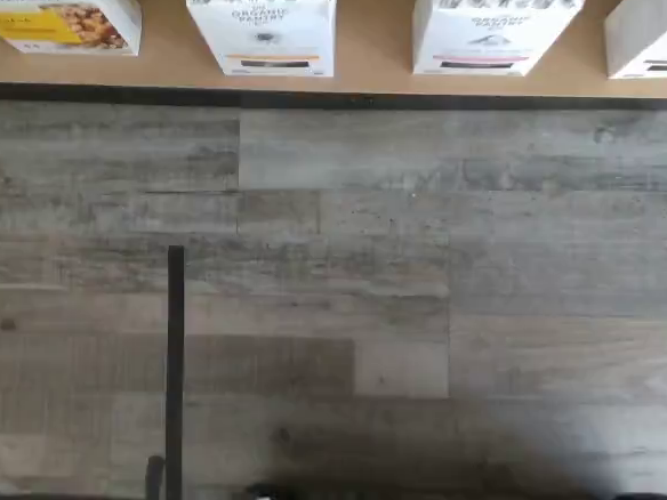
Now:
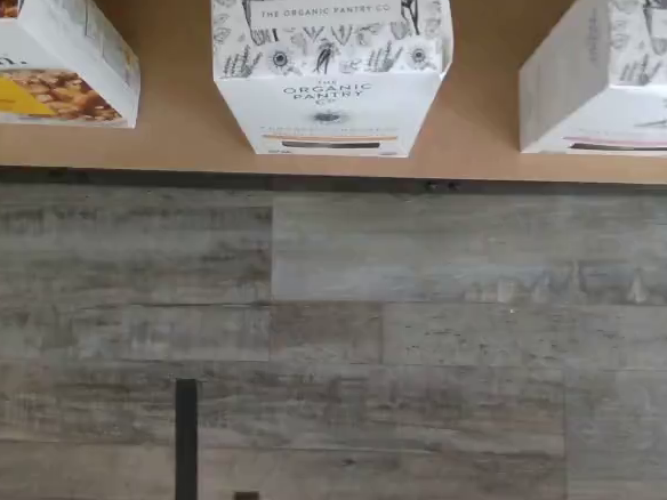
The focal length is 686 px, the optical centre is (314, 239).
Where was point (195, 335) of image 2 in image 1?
[183, 214]
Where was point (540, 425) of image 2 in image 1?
[432, 276]
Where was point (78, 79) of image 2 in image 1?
[99, 12]
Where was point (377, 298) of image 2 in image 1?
[316, 187]
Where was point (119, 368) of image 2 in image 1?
[127, 237]
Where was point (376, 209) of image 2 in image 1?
[316, 122]
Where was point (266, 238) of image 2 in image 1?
[235, 143]
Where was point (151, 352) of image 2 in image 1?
[150, 226]
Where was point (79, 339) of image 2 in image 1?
[97, 217]
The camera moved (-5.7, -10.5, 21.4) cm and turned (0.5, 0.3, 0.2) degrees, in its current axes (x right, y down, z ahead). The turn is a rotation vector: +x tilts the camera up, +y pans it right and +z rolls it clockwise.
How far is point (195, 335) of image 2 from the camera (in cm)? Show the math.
Match in image 1: (183, 214)
Lens distortion: small
Without the rotation = (183, 214) rotated by (-0.5, -0.3, -0.2) degrees = (179, 220)
Parallax in y = 220 - 335 = -115 px
Pixels from centre = 220 - 239 = -19 px
Depth = (focal length * move down - pixels from centre * move ahead) / parallax = (686 * (-10.5) - (-19) * 21.4) / (-115) = (-7203 - (-406.6)) / (-115) = -6796.4 / (-115) = 59.1 cm
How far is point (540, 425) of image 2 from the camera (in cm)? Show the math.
Match in image 1: (432, 276)
Lens distortion: small
Without the rotation = (432, 276) rotated by (-0.5, -0.3, -0.2) degrees = (429, 282)
Parallax in y = 282 - 425 = -143 px
Pixels from centre = 282 - 239 = 43 px
Depth = (focal length * move down - pixels from centre * move ahead) / parallax = (686 * (-10.5) - 43 * 21.4) / (-143) = (-7203 - 920.2) / (-143) = -8123.2 / (-143) = 56.8 cm
